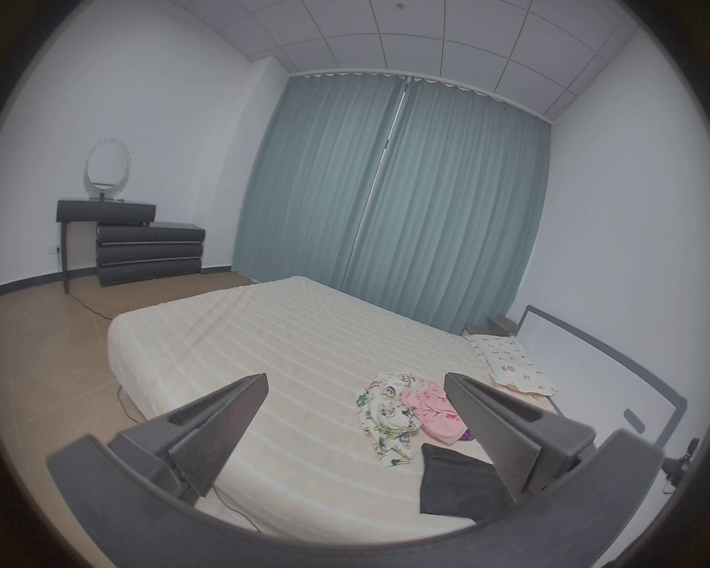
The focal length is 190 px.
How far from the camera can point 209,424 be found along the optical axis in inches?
1.79

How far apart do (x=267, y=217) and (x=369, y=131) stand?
4.974 feet

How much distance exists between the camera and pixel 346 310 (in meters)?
1.305

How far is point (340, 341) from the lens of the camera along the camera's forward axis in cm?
89.2

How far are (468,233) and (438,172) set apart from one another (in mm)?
642

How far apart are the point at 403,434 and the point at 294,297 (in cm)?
100.1

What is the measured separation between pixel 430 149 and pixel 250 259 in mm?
2429

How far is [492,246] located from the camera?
61.34 inches

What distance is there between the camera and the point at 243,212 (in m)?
2.236

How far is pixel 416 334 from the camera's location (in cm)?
125.6

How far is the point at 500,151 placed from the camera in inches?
53.22

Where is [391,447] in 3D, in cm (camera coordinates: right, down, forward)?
(9.9, 43.1, 40.5)

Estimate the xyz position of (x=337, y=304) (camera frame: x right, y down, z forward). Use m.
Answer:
(-0.114, 0.146, 1.373)

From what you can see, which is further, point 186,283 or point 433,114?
point 186,283

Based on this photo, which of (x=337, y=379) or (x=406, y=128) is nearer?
(x=337, y=379)

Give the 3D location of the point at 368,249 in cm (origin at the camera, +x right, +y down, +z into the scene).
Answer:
(15.1, -34.6, 189.1)

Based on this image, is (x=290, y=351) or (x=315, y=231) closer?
(x=290, y=351)

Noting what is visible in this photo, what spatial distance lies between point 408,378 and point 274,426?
472mm

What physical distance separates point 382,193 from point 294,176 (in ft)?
3.385

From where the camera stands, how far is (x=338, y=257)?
198.3 cm

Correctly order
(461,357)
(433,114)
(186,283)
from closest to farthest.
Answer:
(461,357) → (433,114) → (186,283)

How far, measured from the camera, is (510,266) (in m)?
1.533

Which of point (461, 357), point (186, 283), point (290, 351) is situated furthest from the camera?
point (186, 283)
